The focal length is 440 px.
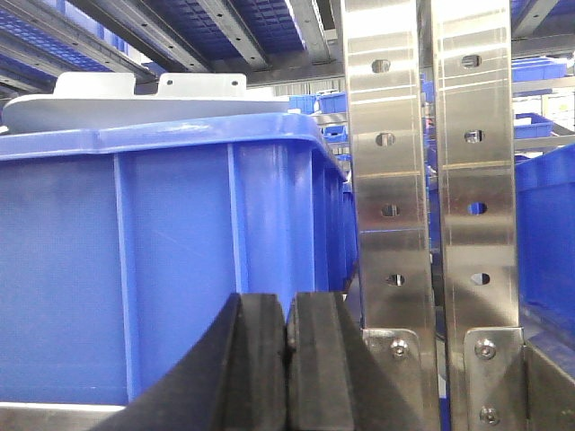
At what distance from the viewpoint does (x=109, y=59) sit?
3.134 ft

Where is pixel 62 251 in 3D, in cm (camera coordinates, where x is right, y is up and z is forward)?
(-13.2, -3.5, 27.3)

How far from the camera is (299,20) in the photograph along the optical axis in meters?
0.846

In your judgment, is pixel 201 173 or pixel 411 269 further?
pixel 411 269

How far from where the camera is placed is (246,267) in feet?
0.841

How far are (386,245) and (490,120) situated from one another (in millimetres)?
104

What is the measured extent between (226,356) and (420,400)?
0.290 metres

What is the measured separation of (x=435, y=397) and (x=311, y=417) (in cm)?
30.2

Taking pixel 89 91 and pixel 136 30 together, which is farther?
pixel 136 30

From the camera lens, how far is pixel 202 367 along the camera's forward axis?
79 millimetres

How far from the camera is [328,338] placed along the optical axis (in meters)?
0.089

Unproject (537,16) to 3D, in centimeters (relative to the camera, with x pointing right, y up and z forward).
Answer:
(50.5, 34.7, 87.0)

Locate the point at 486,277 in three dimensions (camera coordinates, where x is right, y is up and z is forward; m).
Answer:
(0.138, -0.056, 0.297)

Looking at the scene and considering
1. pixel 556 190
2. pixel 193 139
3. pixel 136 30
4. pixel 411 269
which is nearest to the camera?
pixel 193 139

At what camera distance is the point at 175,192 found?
0.261m

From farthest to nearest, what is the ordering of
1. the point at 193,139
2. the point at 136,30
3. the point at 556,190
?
the point at 136,30 > the point at 556,190 > the point at 193,139

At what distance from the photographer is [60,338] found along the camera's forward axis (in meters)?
0.277

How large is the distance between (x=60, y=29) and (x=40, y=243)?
2.302 ft

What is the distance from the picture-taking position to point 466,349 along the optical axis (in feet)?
0.990

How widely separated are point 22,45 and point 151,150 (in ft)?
2.786

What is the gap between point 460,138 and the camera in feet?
0.950

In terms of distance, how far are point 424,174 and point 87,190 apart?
218 millimetres

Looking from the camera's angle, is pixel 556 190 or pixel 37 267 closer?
pixel 37 267
